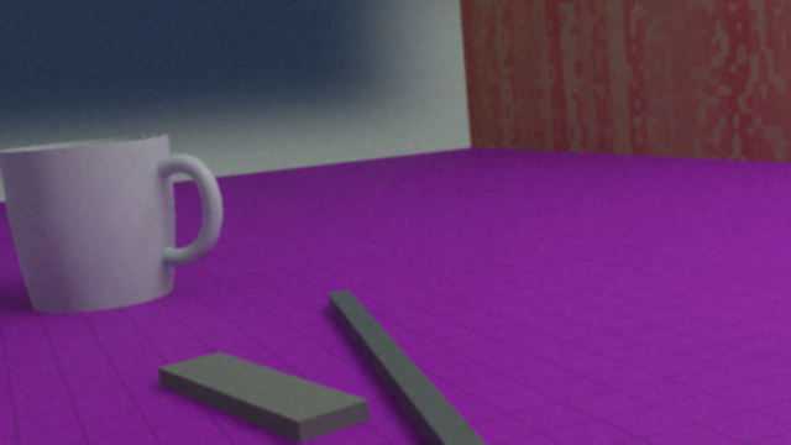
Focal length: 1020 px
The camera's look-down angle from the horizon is 8 degrees.
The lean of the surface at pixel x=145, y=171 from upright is 1 degree.
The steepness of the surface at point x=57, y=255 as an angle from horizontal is 84 degrees.
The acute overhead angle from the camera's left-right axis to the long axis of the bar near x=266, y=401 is 52 degrees.
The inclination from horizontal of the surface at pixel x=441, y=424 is 0 degrees.
